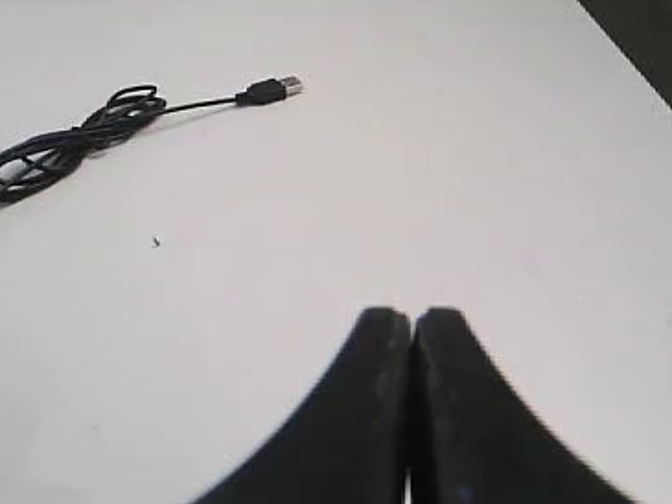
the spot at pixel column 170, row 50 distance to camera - 58 cm
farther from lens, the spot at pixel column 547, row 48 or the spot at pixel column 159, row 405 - the spot at pixel column 547, row 48
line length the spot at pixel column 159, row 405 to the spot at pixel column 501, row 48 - 35 cm
